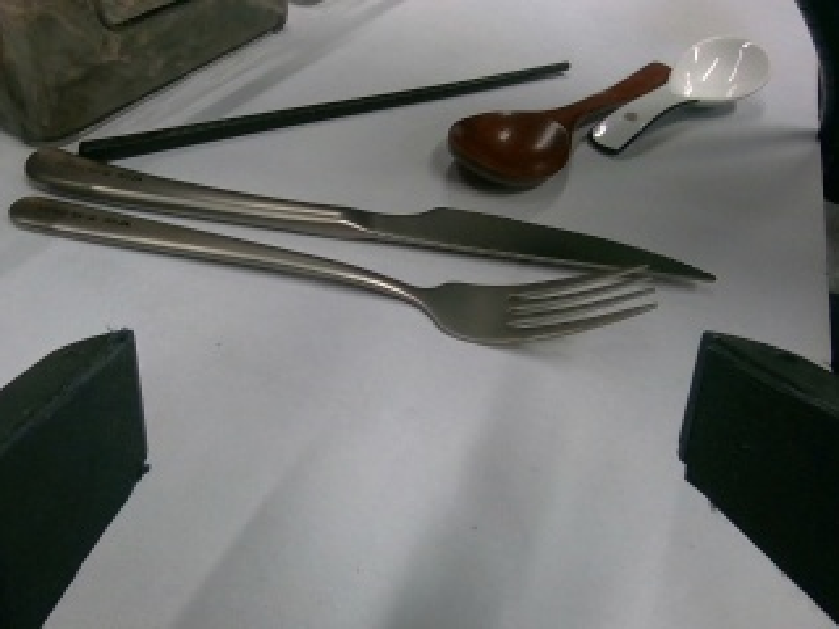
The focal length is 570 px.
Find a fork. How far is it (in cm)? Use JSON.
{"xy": [494, 315], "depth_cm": 17.4}
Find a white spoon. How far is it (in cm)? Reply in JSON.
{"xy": [722, 69], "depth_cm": 28.5}
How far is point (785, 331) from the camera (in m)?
0.192
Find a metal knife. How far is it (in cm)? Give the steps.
Pixel: (457, 229)
Endpoints: (26, 169), (703, 270)
Apparent size = √((703 − 26)² + (270 − 169)²) = 684 px
Physical size ≈ 22.9 cm
Distance from the camera = focal length × physical size ÷ apparent size = 570 × 22.9 ÷ 684 = 19.1 cm
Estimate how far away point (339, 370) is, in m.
0.158
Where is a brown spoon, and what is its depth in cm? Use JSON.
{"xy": [509, 145], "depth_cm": 21.7}
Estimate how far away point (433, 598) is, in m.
0.123
